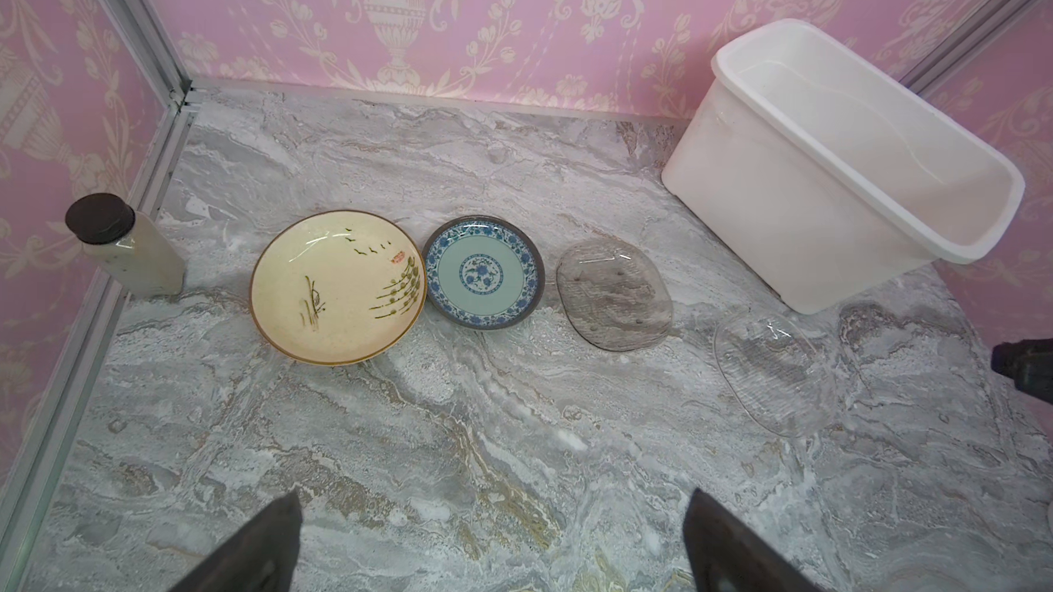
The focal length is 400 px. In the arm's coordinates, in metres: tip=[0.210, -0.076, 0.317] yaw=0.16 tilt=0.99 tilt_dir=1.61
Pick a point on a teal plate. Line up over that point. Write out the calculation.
Teal plate: at (482, 259)
Going straight down, the gripper lands at: (429, 525)
Error right in the picture ≈ 0.048 m
Error up in the picture ≈ 0.272 m
Picture right, in the arm's axes = (cos(yaw), sin(yaw)) = (cos(0.16), sin(0.16)) = (0.987, 0.159)
Picture up, in the arm's axes = (-sin(yaw), cos(yaw)) = (-0.159, 0.987)
Move = error right * picture right + error up * picture up = 0.048 * (0.987, 0.159) + 0.272 * (-0.159, 0.987) = (0.004, 0.276) m
New position = tip + move = (0.210, -0.076) + (0.004, 0.276) = (0.214, 0.200) m
Length of the move = sqrt(0.004^2 + 0.276^2) = 0.276 m
Lined up before moving (within 0.02 m)? 0.276 >= 0.02, so no
